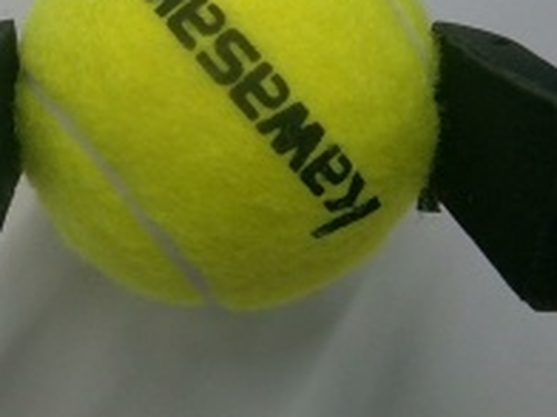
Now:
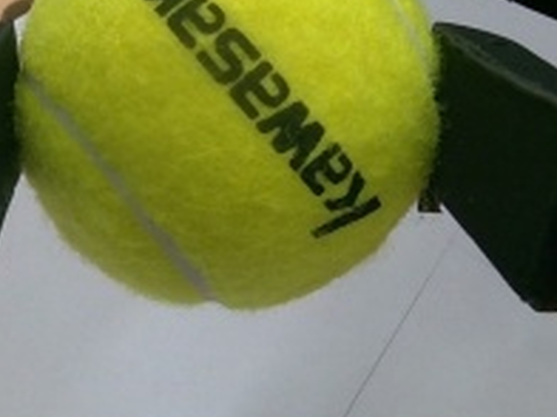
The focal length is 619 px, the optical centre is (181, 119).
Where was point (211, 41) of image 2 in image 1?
moved
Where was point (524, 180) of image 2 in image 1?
on the gripper
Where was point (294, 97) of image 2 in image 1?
moved
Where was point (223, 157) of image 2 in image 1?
moved
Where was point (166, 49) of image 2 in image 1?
moved
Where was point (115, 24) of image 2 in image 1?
moved
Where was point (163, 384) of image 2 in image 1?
out of view
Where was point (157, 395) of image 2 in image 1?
out of view
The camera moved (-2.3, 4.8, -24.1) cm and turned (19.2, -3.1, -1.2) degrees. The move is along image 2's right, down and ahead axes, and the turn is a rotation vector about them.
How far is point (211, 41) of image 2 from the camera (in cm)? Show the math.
Match in image 1: it moved, so can't triangulate
Depth ≈ 8.8 cm
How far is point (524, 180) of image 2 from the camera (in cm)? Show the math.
Match in image 1: it moves with the camera, so can't triangulate
Depth ≈ 8.5 cm
